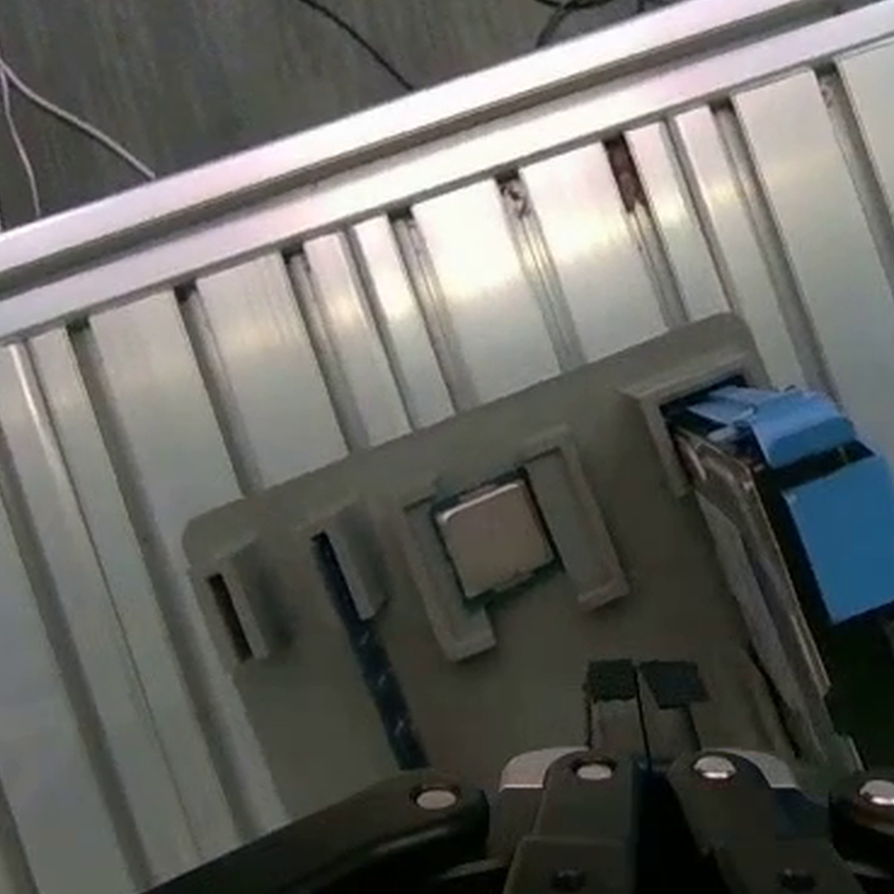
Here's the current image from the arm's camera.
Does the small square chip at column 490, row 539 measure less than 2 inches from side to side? Yes.
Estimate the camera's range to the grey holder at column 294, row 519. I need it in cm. 32.5 centimetres.
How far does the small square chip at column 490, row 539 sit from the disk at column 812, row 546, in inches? 6.3 inches.
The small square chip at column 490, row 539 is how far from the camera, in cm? 31.7 centimetres.
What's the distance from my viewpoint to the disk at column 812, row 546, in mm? 177 millimetres.
